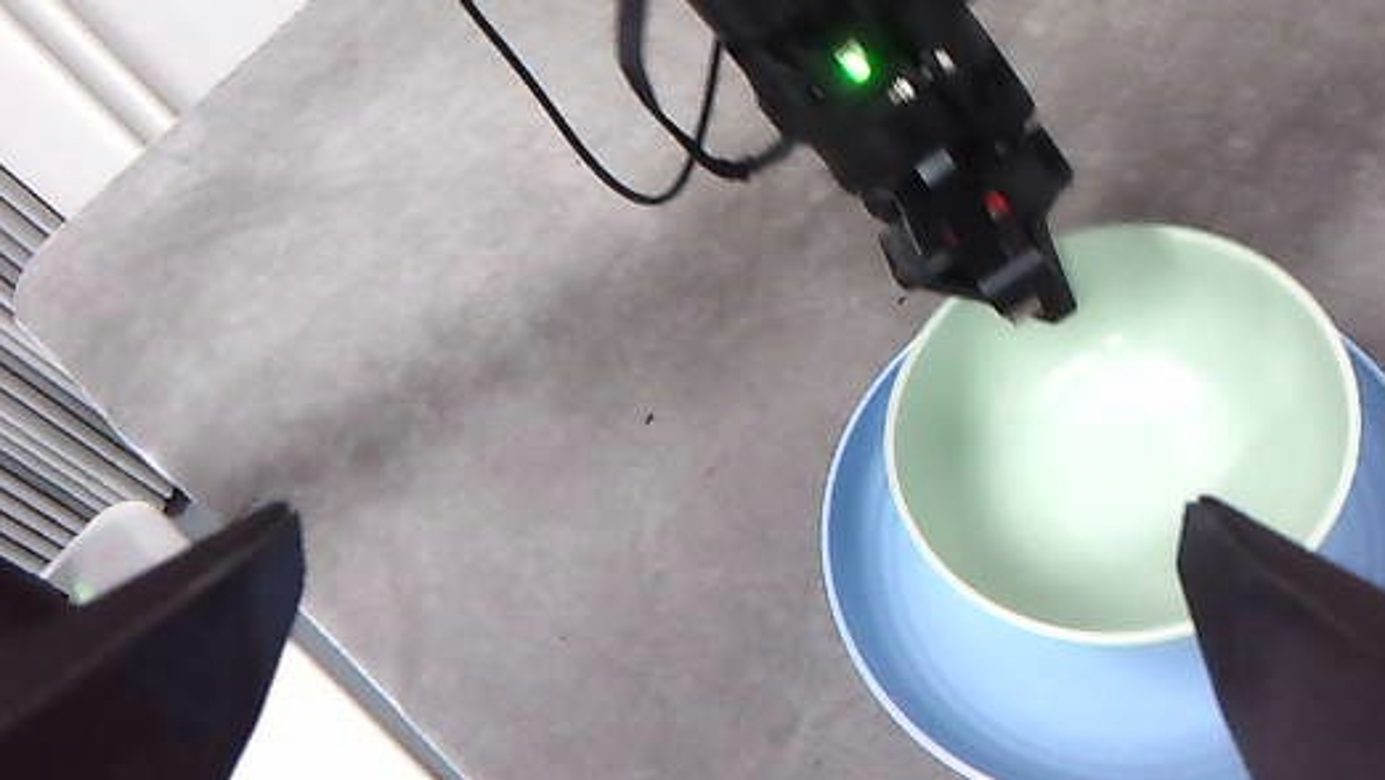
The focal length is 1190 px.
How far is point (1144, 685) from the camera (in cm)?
38.2
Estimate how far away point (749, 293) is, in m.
0.54
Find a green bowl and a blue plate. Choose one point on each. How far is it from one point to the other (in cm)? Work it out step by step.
Green bowl: pixel (1052, 452), depth ≈ 41.9 cm
Blue plate: pixel (1075, 730), depth ≈ 38.2 cm
Offset across the image ≈ 8.2 cm
Depth offset = 41.9 − 38.2 = 3.7 cm
Straight-line distance = √(offset across the image² + depth offset²) = √(8.2² + 3.7²) = 9.0 cm
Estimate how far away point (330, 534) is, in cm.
54.4
